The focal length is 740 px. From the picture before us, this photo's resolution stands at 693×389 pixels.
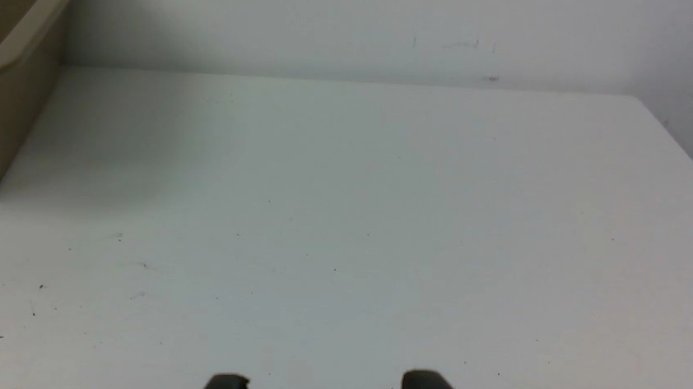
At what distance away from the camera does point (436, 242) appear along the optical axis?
1.399 ft

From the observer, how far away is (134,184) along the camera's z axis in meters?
0.44

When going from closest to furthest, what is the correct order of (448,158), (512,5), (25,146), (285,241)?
(285,241) < (25,146) < (448,158) < (512,5)

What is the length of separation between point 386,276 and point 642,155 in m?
0.24

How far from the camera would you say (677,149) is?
0.56 metres

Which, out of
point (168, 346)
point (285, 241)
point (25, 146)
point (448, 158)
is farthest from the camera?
point (448, 158)

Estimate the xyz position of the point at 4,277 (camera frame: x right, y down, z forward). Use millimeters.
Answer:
(-169, 41, 361)

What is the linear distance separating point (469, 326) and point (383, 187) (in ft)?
0.42

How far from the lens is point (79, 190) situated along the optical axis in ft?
1.41

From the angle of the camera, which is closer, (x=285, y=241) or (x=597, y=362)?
(x=597, y=362)

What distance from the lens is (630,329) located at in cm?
38.2

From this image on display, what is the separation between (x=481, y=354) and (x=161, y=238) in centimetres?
17.8

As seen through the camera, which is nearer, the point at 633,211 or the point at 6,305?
the point at 6,305

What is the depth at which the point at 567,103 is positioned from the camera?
1.970 feet

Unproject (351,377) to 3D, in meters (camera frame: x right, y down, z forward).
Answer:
(0.002, 0.082, 0.332)

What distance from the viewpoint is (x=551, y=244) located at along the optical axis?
0.44 m

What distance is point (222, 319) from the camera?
1.157 ft

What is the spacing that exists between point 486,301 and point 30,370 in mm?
222

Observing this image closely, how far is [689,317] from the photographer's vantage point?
395 mm

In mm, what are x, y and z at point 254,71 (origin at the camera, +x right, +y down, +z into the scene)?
(-72, -97, 591)

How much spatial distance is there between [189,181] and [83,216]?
0.226 ft

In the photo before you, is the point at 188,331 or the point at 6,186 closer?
the point at 188,331

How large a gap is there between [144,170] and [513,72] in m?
0.31
